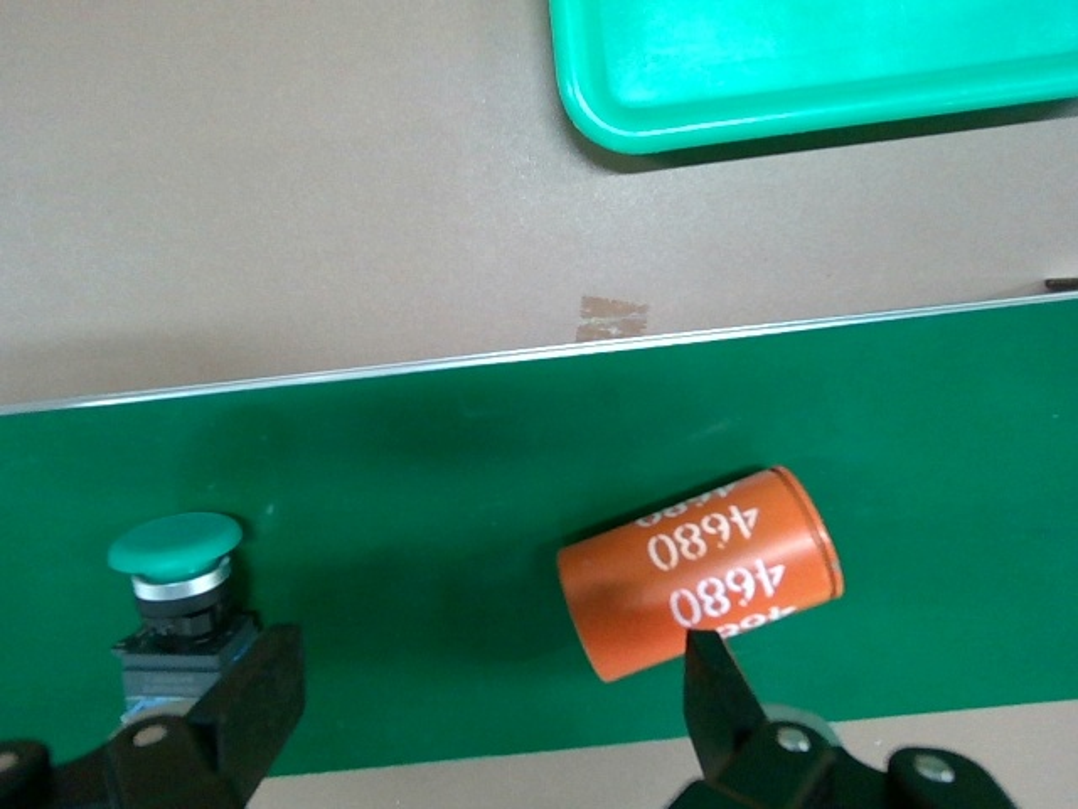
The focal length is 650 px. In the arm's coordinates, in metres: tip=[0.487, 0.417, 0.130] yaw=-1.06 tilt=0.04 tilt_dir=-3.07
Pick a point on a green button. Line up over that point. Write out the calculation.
Green button: pixel (170, 548)
Where the gripper would land: (513, 549)
Offset right in the image: about -0.111 m
Offset up in the image: about 0.007 m
Image right, in the arm's axes = (cos(yaw), sin(yaw)) = (cos(-1.06), sin(-1.06)) = (0.489, -0.872)
Image up, in the arm's axes = (-sin(yaw), cos(yaw)) = (0.872, 0.489)
Move = offset right * image right + offset up * image up = -0.111 * (0.489, -0.872) + 0.007 * (0.872, 0.489) = (-0.048, 0.100) m
New position = tip + move = (0.487, 0.417) + (-0.048, 0.100) = (0.439, 0.517) m
Length of the move = sqrt((-0.048)^2 + 0.100^2) = 0.111 m
Lined up to begin with (within 0.02 m)? 0.111 >= 0.02, so no
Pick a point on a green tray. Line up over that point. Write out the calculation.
Green tray: pixel (657, 75)
Where the gripper would land: (513, 549)
Offset right in the image: about 0.059 m
Offset up in the image: about 0.178 m
Image right, in the arm's axes = (cos(yaw), sin(yaw)) = (cos(-1.06), sin(-1.06)) = (0.489, -0.872)
Image up, in the arm's axes = (-sin(yaw), cos(yaw)) = (0.872, 0.489)
Move = offset right * image right + offset up * image up = 0.059 * (0.489, -0.872) + 0.178 * (0.872, 0.489) = (0.184, 0.036) m
New position = tip + move = (0.487, 0.417) + (0.184, 0.036) = (0.671, 0.453) m
Length of the move = sqrt(0.184^2 + 0.036^2) = 0.187 m
Lined up to begin with (within 0.02 m)? 0.187 >= 0.02, so no
